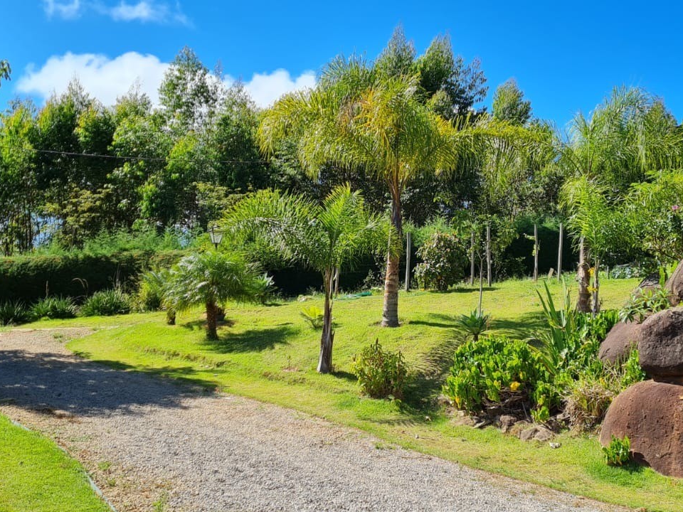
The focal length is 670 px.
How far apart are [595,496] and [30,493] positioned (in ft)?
15.6

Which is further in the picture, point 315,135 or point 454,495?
point 315,135

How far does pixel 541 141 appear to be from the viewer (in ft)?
40.4

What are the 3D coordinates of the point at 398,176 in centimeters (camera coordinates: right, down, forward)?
(110, -150, 1256)

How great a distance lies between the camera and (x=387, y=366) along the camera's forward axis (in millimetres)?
9671

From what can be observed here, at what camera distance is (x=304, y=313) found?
43.0ft

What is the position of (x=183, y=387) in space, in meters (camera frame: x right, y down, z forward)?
(-2.43, 2.05, 10.66)

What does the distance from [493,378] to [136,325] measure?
10438 mm

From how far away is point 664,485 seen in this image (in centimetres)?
599

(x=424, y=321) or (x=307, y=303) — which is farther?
(x=307, y=303)

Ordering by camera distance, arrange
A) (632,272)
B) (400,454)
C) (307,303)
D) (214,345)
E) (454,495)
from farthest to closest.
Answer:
1. (307,303)
2. (214,345)
3. (632,272)
4. (400,454)
5. (454,495)

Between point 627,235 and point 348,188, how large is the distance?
4.67 m

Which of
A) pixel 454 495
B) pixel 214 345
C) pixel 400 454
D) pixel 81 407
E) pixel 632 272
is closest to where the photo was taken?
pixel 454 495

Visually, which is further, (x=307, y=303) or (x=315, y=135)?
(x=307, y=303)

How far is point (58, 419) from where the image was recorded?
27.5ft

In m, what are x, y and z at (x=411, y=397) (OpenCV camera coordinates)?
(1.03, 2.08, 9.68)

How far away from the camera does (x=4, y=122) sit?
28477 millimetres

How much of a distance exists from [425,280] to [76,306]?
11.1 meters

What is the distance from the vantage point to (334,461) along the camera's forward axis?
6.79 m

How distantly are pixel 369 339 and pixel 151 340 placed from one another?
210 inches

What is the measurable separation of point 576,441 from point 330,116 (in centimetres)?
726

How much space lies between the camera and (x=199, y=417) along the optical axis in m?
8.58

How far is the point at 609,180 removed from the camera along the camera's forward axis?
12.4 m
